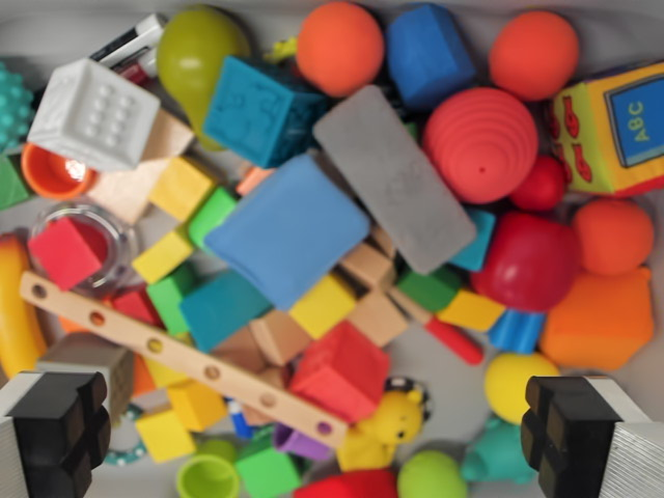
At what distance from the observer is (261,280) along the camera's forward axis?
14.60 inches

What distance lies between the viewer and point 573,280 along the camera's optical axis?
398 mm

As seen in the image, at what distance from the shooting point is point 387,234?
0.392 m

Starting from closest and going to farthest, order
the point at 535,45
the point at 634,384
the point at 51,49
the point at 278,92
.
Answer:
the point at 278,92, the point at 535,45, the point at 51,49, the point at 634,384

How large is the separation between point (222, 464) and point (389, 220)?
290 millimetres

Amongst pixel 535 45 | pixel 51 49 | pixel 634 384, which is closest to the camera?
pixel 535 45

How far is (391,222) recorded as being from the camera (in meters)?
0.359

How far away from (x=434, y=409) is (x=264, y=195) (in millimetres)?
263

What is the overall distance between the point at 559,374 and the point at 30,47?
1.604 ft

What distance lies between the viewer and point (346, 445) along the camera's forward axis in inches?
17.74

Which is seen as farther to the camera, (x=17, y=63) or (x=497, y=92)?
(x=17, y=63)

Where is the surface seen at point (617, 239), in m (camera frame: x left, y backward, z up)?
(-0.209, -0.397, 0.009)

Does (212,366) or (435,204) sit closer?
(435,204)

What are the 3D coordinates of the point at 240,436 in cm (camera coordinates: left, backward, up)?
(9.0, -47.7, -16.7)

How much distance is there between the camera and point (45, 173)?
0.407m

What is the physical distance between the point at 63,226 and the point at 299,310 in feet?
0.626

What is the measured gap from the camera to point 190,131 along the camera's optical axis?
398 mm

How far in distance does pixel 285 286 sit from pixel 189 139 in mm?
136

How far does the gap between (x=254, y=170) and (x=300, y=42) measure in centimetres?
10.8

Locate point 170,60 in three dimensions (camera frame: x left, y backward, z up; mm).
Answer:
(110, -345, 124)

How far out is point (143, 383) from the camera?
455 millimetres

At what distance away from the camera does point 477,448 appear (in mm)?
468

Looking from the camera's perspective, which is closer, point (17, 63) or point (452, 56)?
point (452, 56)
